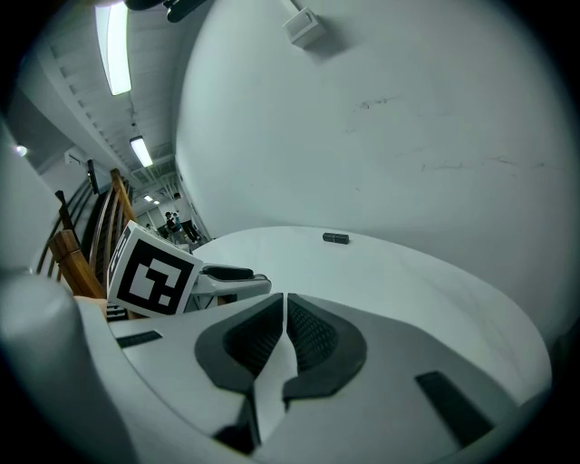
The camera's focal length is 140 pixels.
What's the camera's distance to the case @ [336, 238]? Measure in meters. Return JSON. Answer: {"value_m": 0.366}
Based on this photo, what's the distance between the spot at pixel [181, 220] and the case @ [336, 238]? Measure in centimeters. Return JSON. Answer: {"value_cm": 440.6}
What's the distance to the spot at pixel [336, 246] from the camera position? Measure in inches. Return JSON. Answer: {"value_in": 14.1}
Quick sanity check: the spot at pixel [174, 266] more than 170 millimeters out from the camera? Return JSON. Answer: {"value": false}
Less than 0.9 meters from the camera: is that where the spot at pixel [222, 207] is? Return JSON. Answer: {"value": false}
